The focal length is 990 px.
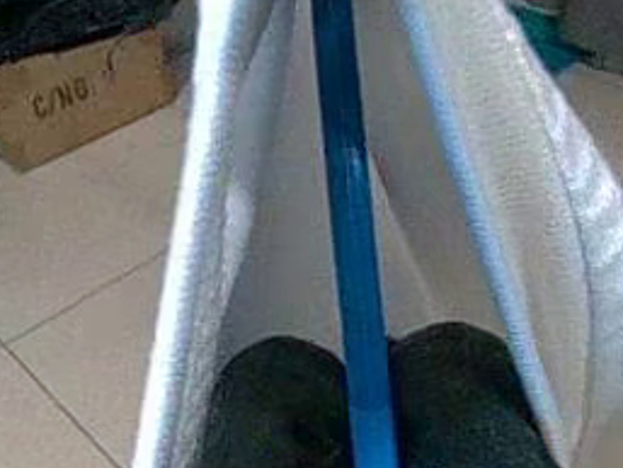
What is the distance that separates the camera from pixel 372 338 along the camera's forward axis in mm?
79

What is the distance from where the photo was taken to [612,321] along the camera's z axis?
111 millimetres

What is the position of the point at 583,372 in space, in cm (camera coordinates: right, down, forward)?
(2.9, 1.5, 10.4)

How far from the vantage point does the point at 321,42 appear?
0.293 ft

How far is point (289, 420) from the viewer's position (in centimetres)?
7.5

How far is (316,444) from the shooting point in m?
0.073

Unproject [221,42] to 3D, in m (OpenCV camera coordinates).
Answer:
(-0.008, -0.016, 0.084)

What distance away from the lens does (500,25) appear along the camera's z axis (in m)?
0.095

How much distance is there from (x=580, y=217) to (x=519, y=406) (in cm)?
2.8

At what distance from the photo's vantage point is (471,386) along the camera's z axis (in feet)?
0.267

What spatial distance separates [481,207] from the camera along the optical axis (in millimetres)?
96

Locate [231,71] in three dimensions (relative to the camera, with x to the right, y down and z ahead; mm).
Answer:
(-7, -14, 83)

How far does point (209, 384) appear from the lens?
0.259 feet

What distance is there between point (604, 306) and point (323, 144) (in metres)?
0.041
